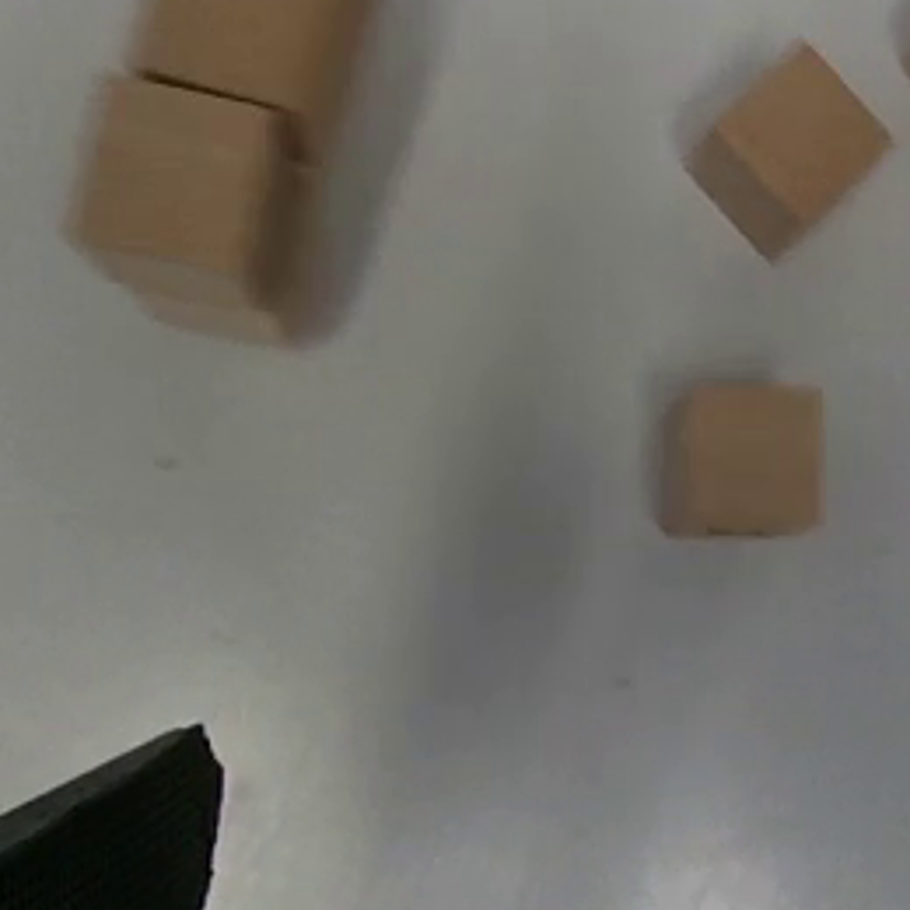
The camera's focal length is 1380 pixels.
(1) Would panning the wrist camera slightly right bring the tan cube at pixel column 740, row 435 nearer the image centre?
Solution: yes
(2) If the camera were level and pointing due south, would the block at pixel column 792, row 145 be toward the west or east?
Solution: west
